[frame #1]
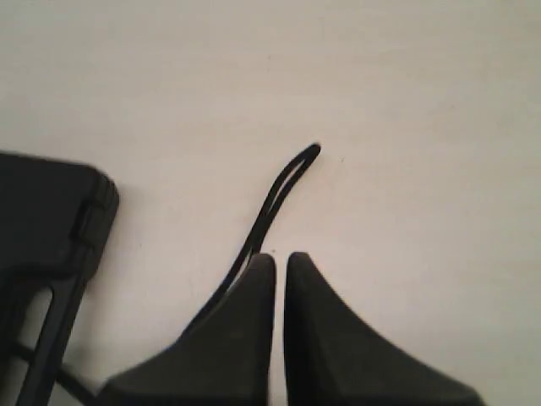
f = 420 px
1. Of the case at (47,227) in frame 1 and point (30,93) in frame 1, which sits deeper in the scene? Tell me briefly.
The farther one is point (30,93) in frame 1.
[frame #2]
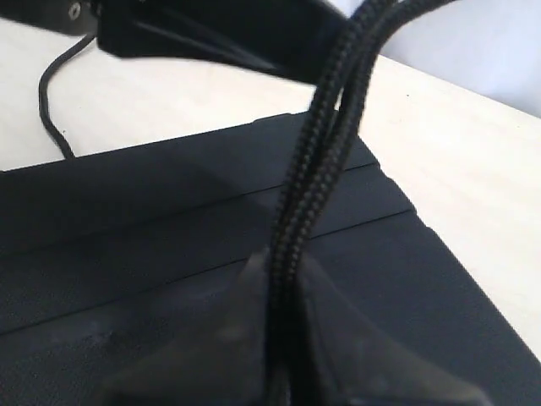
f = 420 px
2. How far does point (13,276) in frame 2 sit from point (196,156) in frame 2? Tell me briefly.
I'd say 4.3 inches.
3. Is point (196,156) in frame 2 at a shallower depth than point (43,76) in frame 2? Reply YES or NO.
YES.
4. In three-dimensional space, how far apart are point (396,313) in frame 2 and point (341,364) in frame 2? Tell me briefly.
That's roughly 5.4 inches.
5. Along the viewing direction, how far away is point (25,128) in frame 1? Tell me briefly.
Roughly 14.3 inches from the viewpoint.
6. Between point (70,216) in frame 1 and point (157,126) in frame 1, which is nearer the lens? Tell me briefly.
Point (70,216) in frame 1.
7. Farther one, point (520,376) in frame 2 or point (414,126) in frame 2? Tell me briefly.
Point (414,126) in frame 2 lies farther out.
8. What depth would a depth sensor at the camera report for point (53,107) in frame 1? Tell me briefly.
Somewhere near 14.7 inches.
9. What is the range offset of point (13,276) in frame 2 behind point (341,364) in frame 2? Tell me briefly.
Point (13,276) in frame 2 is 4.8 inches farther back.
